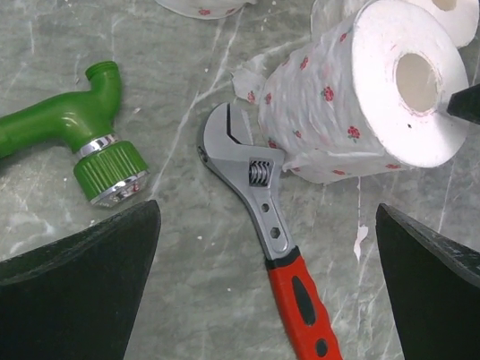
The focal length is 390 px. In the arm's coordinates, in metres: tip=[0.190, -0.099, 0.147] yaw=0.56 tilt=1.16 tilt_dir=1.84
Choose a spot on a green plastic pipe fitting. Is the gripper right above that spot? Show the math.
Green plastic pipe fitting: at (73, 132)
Spot straight below the gripper: (163, 222)
Offset right in the image: about -0.062 m
Offset up in the image: about 0.048 m
Image right, in the arm's axes = (cos(yaw), sin(yaw)) = (cos(0.56), sin(0.56)) = (0.847, 0.531)
Image up, in the arm's axes = (-sin(yaw), cos(yaw)) = (-0.531, 0.847)
Move = offset right * image right + offset up * image up = -0.062 * (0.847, 0.531) + 0.048 * (-0.531, 0.847) = (-0.078, 0.008) m
New position = tip + move = (0.190, -0.099) + (-0.078, 0.008) = (0.112, -0.091) m
Distance to move = sqrt((-0.078)^2 + 0.008^2) = 0.078 m
Lined up (within 0.02 m)? 0.078 >= 0.02, so no
